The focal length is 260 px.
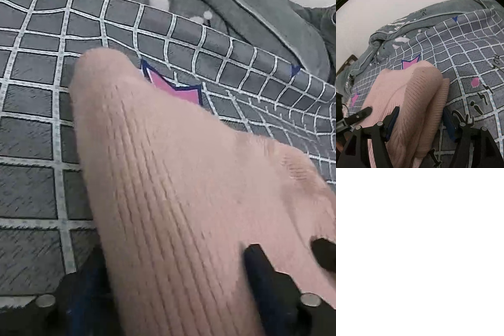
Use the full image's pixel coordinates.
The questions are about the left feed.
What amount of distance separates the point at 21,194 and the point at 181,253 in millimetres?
87

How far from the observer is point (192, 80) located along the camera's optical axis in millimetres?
293

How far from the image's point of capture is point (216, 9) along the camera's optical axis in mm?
319

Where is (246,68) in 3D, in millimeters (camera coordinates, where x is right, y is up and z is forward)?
(109, 142, 340)

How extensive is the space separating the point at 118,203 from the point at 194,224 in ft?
0.106

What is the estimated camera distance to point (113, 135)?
0.120m

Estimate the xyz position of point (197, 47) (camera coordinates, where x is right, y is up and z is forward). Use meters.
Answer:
(0.037, 0.155, 0.308)

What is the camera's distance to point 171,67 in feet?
0.946

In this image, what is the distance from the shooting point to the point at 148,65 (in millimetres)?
253

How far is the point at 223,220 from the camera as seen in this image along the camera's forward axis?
0.108m

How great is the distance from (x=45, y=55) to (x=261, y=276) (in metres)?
0.222

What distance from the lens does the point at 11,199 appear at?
11.5 centimetres

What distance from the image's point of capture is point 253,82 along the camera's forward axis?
0.360 metres

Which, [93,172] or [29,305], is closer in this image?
[29,305]

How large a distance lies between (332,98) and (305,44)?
116mm

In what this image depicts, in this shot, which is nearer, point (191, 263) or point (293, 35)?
point (191, 263)

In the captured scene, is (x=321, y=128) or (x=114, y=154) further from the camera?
(x=321, y=128)
